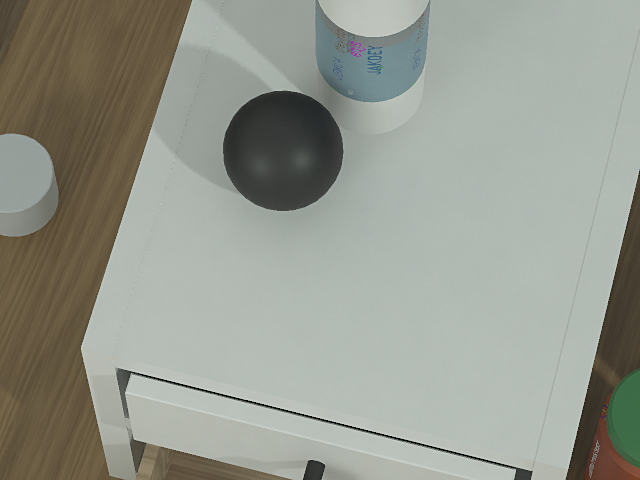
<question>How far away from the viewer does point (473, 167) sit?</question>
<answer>about 1.47 meters</answer>
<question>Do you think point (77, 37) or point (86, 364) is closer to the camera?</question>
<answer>point (86, 364)</answer>
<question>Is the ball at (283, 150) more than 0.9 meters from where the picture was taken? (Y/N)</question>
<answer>Y</answer>
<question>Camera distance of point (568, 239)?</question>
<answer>about 1.45 meters</answer>
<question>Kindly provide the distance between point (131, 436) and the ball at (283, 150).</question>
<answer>about 0.24 meters</answer>
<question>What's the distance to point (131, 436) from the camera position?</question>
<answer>about 1.55 meters</answer>
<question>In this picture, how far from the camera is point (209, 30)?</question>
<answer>about 1.50 meters</answer>
